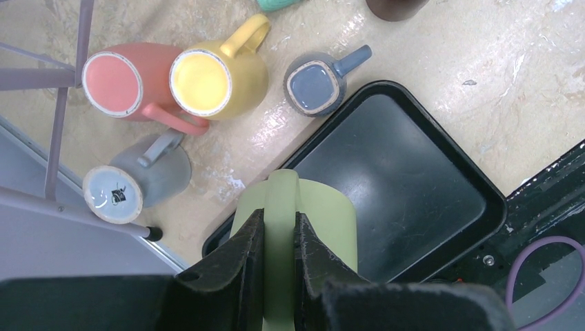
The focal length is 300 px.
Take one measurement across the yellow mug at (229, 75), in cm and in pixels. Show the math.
Actual size ≈ 7.2 cm
Endpoints: (212, 41), (247, 110)
Size in pixels = √((247 - 212)² + (110 - 41)²) = 77 px
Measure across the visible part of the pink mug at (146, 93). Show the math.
Actual size ≈ 8.1 cm
Endpoints: (140, 121), (158, 44)
Size in pixels = √((158 - 140)² + (121 - 44)²) = 79 px
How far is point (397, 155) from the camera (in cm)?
35.8
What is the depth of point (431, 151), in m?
0.352
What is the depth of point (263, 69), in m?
0.327
